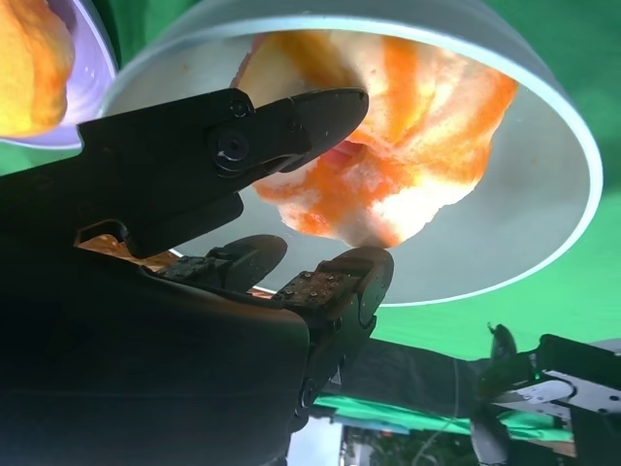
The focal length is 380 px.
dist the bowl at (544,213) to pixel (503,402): 16.7 cm
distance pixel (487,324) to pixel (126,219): 59.6 cm
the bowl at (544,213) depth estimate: 17.5 cm
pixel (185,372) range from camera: 5.8 cm
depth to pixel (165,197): 7.3 cm
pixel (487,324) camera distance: 56.7 cm
